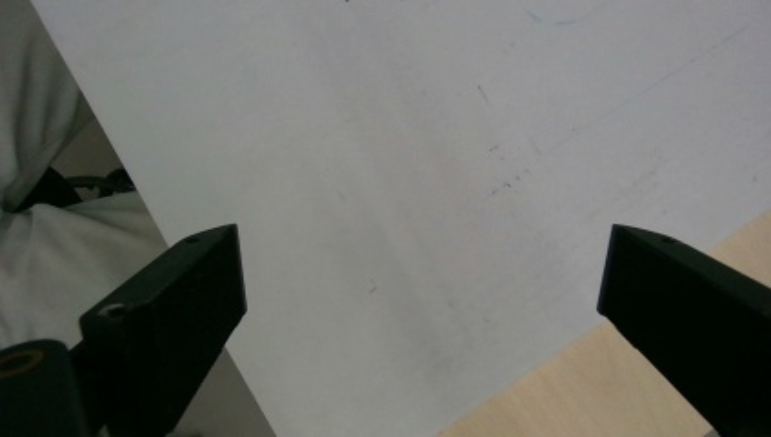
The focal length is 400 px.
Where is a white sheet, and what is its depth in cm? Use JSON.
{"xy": [419, 274], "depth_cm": 26.8}
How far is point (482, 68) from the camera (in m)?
0.28
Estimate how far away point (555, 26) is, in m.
0.29
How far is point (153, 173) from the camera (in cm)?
25.9
